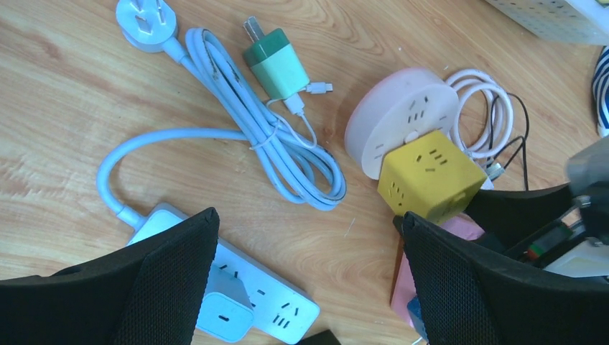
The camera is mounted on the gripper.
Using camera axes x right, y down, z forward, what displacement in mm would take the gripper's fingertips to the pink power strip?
(149, 32, 156)
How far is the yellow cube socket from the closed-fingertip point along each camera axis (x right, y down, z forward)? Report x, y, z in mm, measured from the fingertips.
(97, -16, 94)
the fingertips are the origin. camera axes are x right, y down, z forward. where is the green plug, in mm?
(-26, -101, 68)
